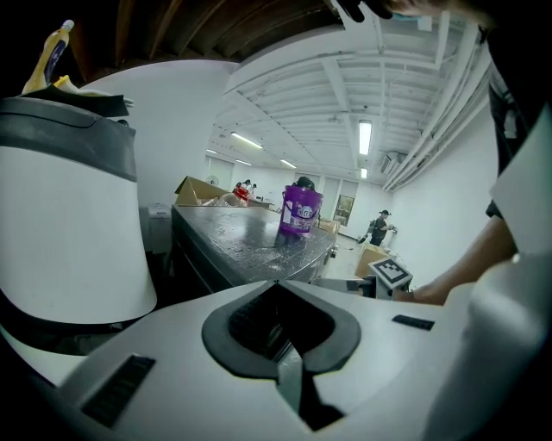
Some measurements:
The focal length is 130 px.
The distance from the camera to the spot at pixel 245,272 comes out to 0.7 feet.
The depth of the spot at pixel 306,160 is 14.6 feet.
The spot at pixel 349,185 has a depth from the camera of 14.7 feet.
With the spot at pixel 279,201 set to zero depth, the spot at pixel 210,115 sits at -10.6 feet.
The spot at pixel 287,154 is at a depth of 14.1 feet.
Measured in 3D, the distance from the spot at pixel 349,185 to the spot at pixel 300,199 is 16.4 feet.
